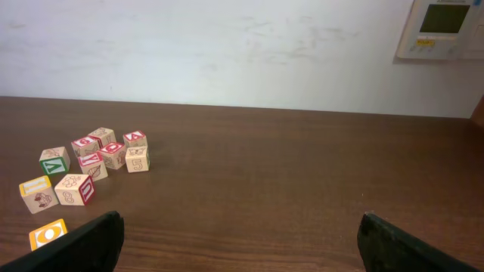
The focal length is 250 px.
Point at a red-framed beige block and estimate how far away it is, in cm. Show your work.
Pixel: (76, 190)
Edge pixels: (74, 174), (74, 205)
Size in the image = 205 - 174 = 31 px
Physical size ≈ 4.2 cm
Depth = focal length · physical size / size in the image = 250 · 4.2 / 31 = 33.9 cm
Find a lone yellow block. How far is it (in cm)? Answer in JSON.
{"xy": [48, 233], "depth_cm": 25.6}
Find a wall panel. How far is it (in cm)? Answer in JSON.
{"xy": [442, 26], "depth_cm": 53.8}
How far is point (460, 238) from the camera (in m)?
0.307
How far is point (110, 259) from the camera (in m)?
0.086
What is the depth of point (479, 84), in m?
0.602
